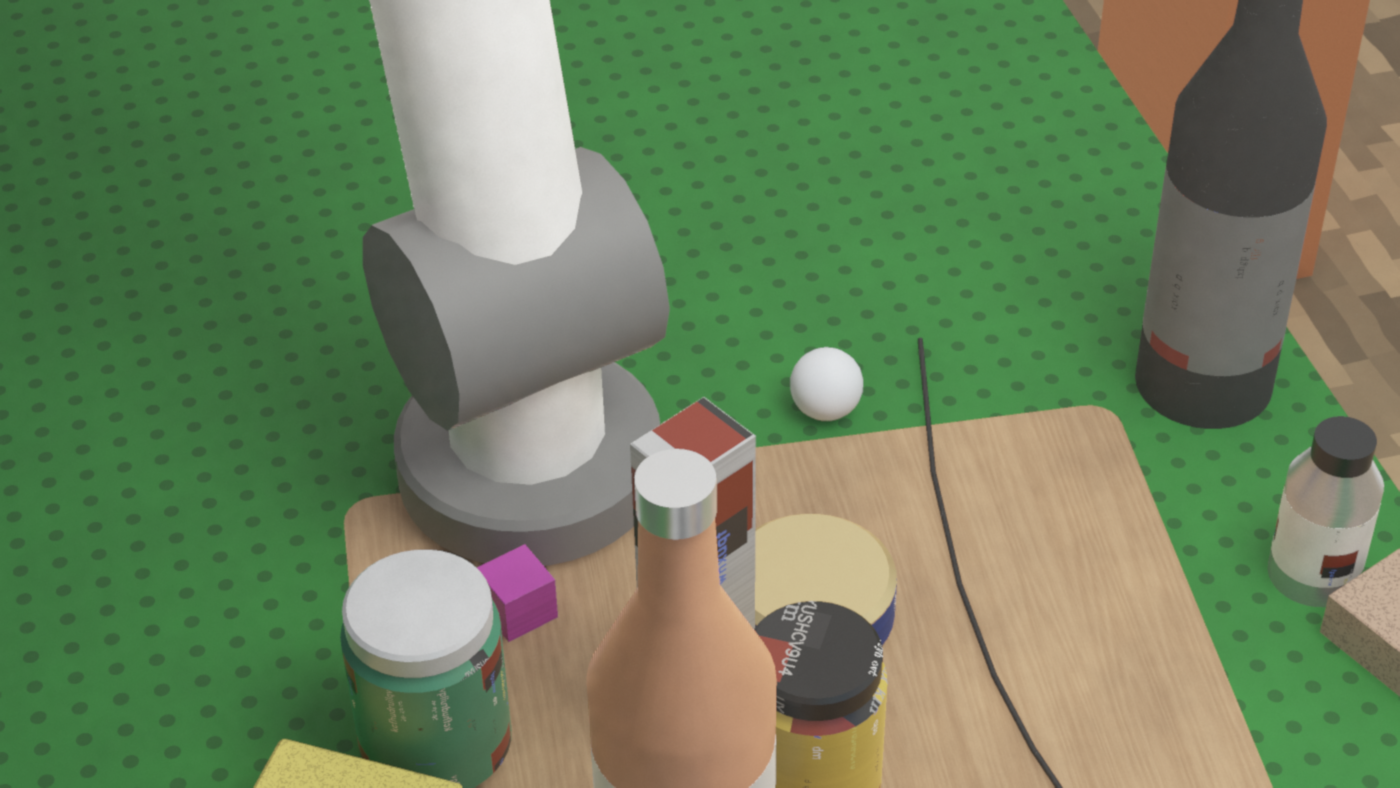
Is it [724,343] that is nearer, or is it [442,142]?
[442,142]

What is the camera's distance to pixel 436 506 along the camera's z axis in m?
1.27

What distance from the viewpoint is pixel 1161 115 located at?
2.54 metres

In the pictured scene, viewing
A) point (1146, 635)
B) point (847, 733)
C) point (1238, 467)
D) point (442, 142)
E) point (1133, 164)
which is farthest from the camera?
point (1133, 164)

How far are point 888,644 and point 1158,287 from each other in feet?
0.81

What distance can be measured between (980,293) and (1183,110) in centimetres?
22.4

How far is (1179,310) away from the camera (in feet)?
4.29

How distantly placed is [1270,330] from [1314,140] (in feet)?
0.40

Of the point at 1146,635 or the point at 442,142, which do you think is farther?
the point at 1146,635

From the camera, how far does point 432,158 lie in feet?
3.81

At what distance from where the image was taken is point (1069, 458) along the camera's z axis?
52.66 inches

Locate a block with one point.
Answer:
[521,592]

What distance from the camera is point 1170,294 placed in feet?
4.29

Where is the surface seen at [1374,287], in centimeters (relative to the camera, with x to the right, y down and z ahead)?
(71.1, -11.2, 261.0)

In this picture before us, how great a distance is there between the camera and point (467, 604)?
1.13 meters

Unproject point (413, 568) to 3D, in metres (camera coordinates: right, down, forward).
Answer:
(-0.132, 0.081, 1.145)

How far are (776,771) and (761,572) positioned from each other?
15.6cm

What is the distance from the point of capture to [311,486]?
1330mm
